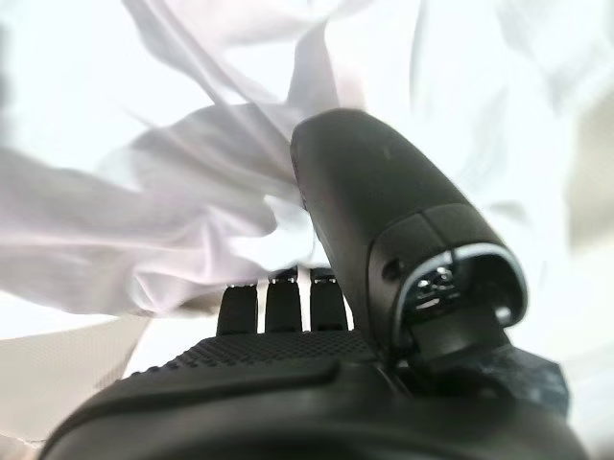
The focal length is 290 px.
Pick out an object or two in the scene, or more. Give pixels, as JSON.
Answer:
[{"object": "white cloth", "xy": [144, 211]}]

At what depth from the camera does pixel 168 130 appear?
0.366 feet

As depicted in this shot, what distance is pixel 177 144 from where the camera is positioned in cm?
11.3
